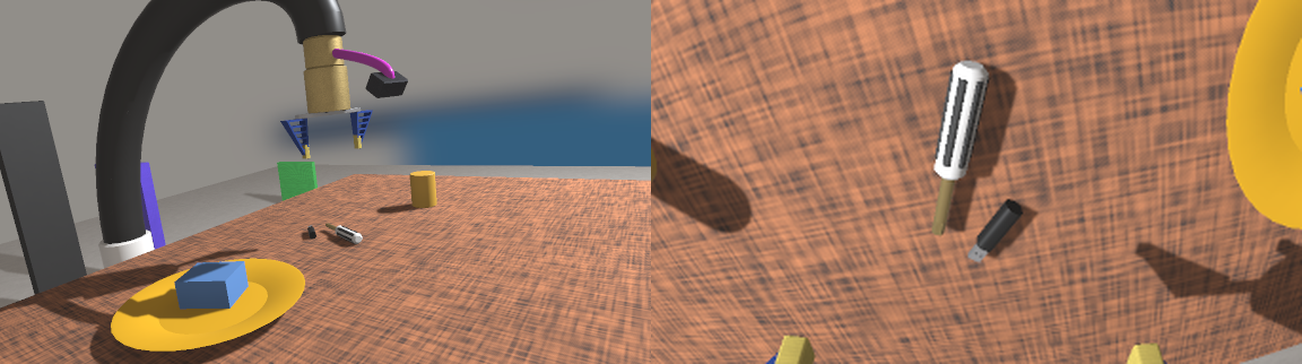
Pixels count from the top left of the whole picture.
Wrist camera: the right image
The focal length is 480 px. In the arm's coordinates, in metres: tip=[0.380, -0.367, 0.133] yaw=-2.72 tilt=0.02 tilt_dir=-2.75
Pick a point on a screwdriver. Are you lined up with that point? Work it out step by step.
Screwdriver: pixel (957, 131)
Going straight down, the gripper lands at: (971, 141)
Gap right in the picture ≈ -0.007 m
Gap up in the picture ≈ 0.006 m
Picture right, in the arm's axes = (cos(yaw), sin(yaw)) = (cos(-2.72), sin(-2.72)) = (-0.912, -0.409)
Picture up, in the arm's axes = (-sin(yaw), cos(yaw)) = (0.409, -0.912)
Move = gap right · picture right + gap up · picture up = -0.007 · (-0.912, -0.409) + 0.006 · (0.409, -0.912) = (0.009, -0.003) m
Target = tip + move = (0.380, -0.367) + (0.009, -0.003) = (0.389, -0.370) m
Length of the move = √(0.009² + (-0.003)²) = 0.009 m
Lined up (within 0.02 m)? 0.009 < 0.02, so yes
